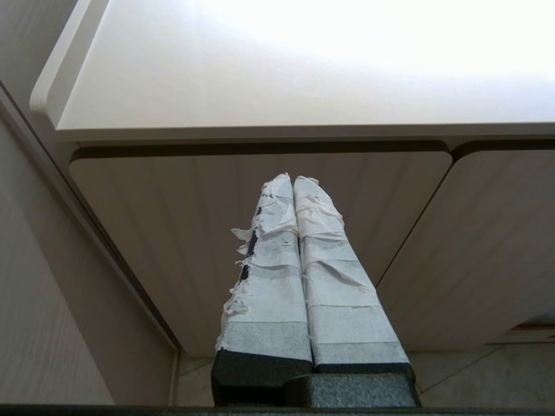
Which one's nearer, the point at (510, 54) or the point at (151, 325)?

The point at (510, 54).

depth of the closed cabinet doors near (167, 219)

Approximately 47.0 cm.

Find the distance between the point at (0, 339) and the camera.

Approximately 34.9 cm.

